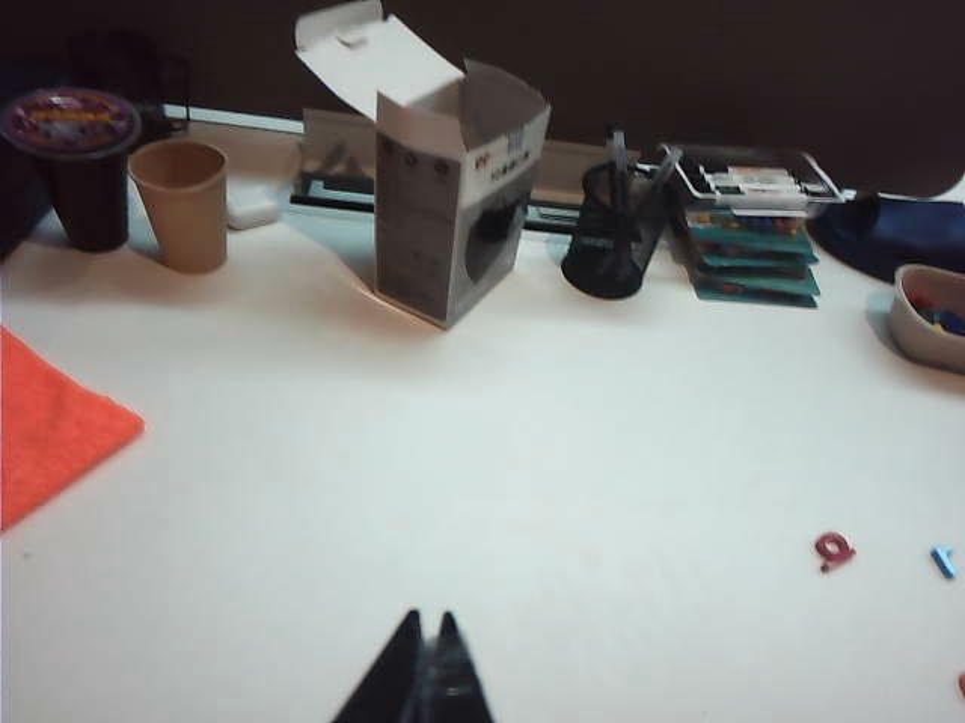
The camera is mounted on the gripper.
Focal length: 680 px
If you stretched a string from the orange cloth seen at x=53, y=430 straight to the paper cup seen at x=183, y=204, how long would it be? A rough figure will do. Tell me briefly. It comes to 20 cm.
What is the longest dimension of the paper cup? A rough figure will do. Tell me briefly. Roughly 11 cm.
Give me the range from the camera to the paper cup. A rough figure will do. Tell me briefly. It's about 54 cm away.
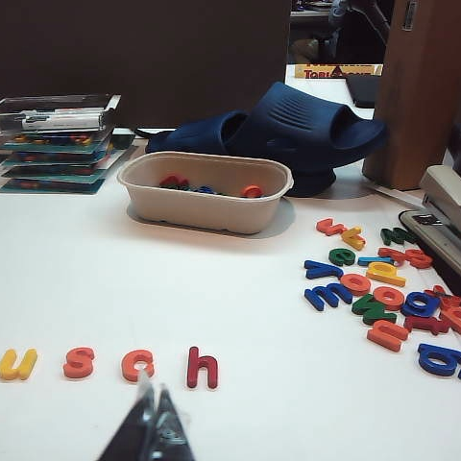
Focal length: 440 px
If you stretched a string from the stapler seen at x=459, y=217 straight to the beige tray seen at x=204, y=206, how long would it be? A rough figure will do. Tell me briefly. It comes to 23 cm.
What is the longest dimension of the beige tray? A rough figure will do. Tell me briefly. Roughly 16 cm.
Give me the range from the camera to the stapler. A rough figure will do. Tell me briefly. It's about 39 cm away.
